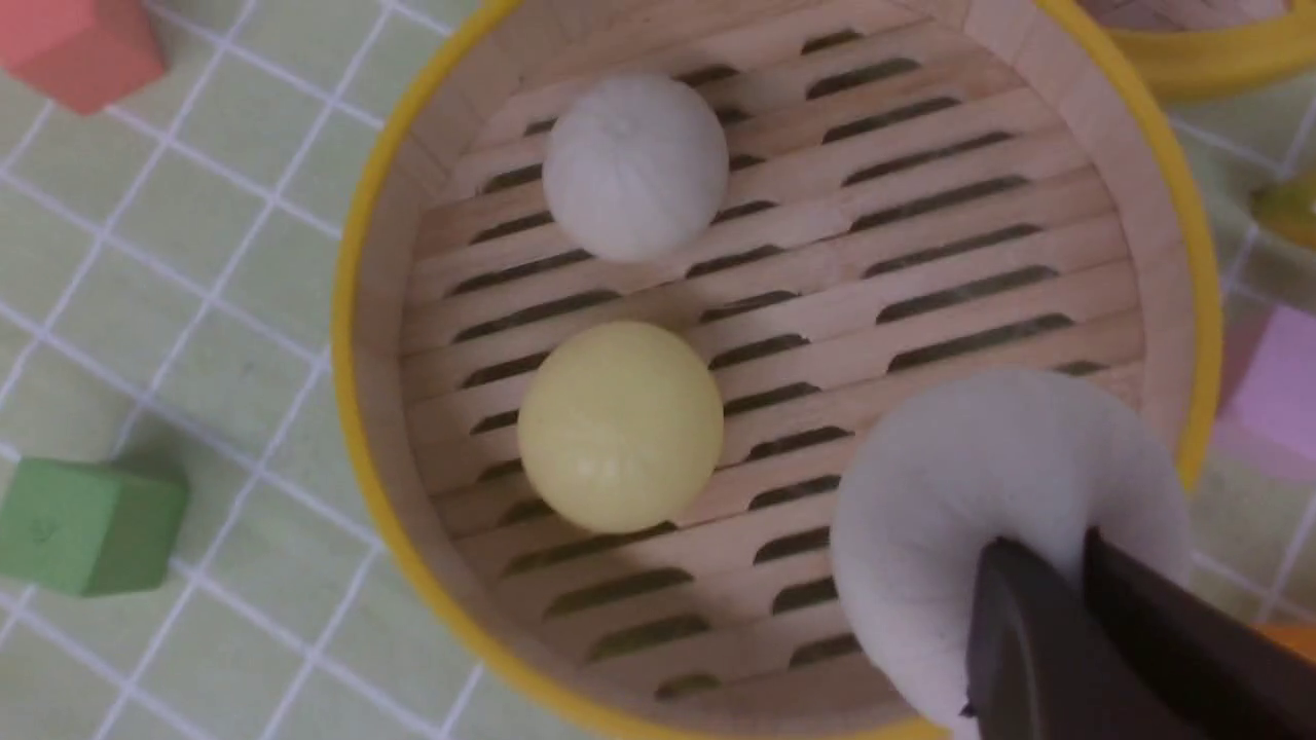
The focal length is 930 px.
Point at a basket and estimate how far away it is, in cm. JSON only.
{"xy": [957, 232], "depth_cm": 27.0}
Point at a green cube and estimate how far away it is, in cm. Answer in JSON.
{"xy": [88, 515], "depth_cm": 27.5}
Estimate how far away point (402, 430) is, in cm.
26.1
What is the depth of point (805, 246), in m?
0.277
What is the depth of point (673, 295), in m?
0.277
